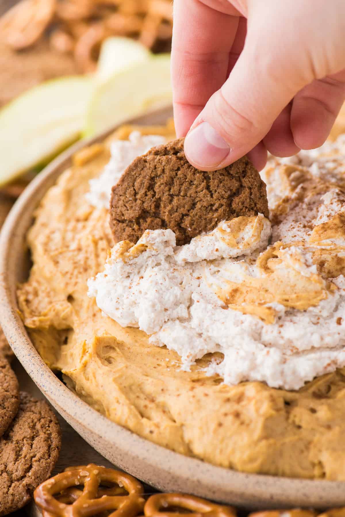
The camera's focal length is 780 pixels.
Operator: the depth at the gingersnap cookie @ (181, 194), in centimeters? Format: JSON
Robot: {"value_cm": 24.5}
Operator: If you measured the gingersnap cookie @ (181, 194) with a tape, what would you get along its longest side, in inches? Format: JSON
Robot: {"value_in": 1.9}
